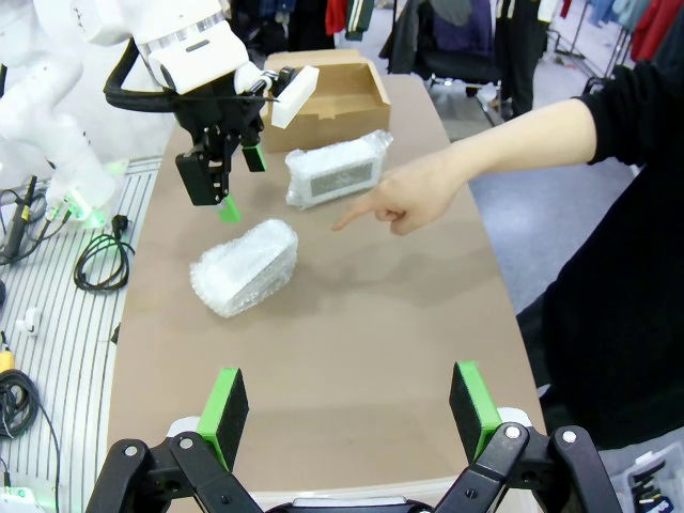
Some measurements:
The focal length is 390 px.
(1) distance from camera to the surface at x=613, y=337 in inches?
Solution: 18.1
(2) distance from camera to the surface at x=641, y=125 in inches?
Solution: 14.3
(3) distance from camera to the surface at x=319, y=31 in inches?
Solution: 63.9
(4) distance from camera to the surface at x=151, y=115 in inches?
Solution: 69.6
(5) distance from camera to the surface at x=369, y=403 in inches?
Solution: 18.6
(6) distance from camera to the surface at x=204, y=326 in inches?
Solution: 21.0
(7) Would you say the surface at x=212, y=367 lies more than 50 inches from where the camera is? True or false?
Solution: false
